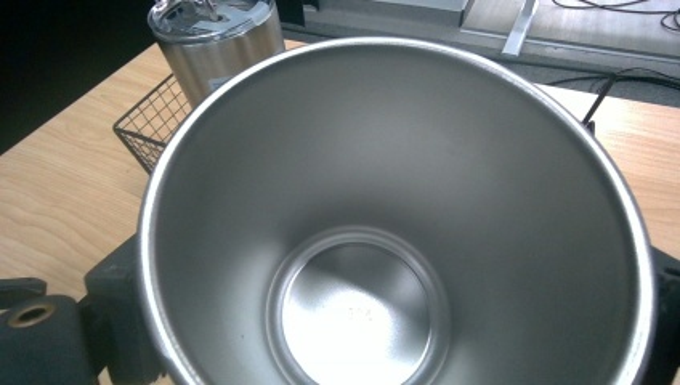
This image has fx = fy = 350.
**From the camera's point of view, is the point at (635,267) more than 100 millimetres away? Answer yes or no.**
no

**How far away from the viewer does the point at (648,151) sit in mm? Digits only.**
334

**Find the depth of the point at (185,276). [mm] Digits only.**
72

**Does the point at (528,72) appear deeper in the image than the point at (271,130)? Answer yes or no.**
yes

